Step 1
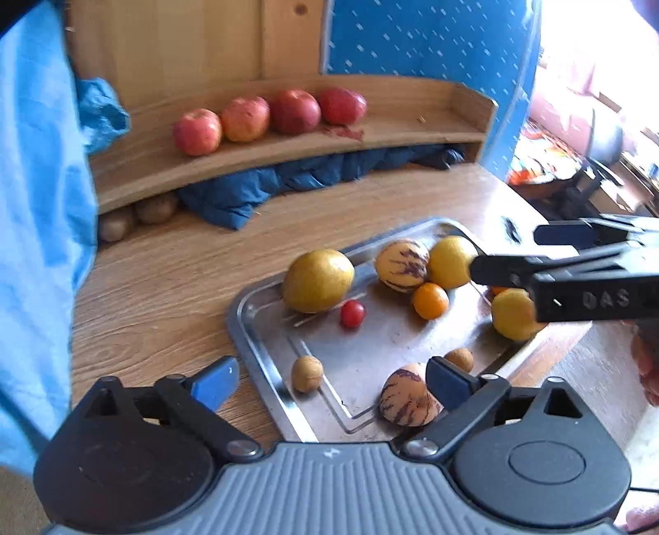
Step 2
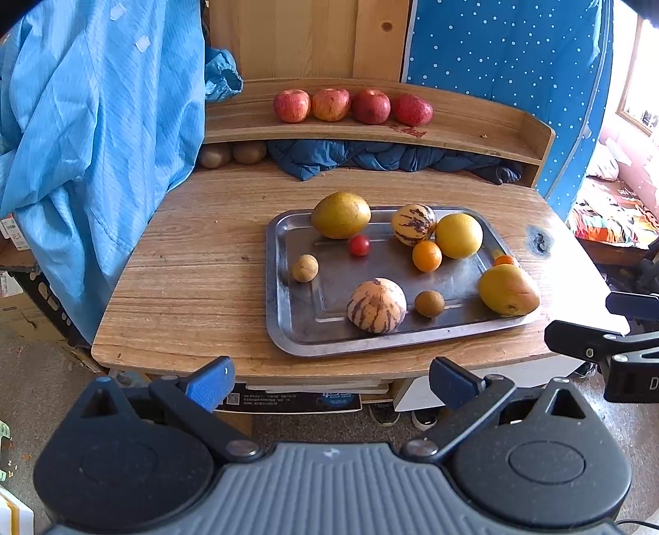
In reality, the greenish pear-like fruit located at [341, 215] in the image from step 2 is 0.06 m wide.
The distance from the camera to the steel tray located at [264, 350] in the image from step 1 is 0.26 m.
